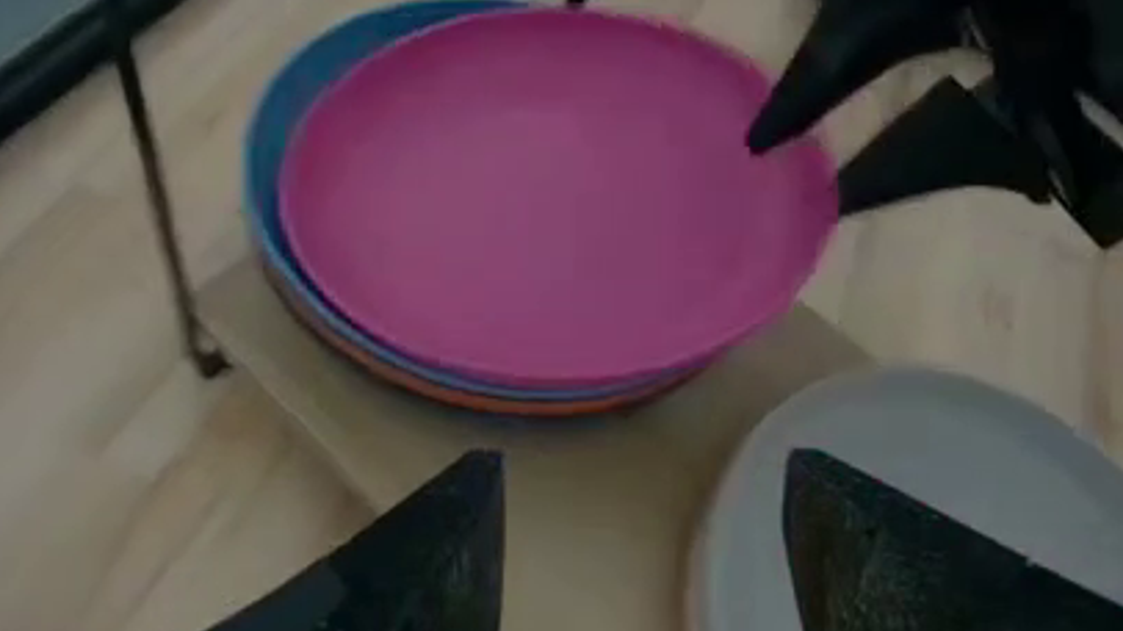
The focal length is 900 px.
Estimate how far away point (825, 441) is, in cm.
32.1
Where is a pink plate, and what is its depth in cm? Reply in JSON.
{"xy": [549, 184], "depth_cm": 34.9}
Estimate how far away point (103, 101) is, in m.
0.427
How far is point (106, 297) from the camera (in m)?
0.368
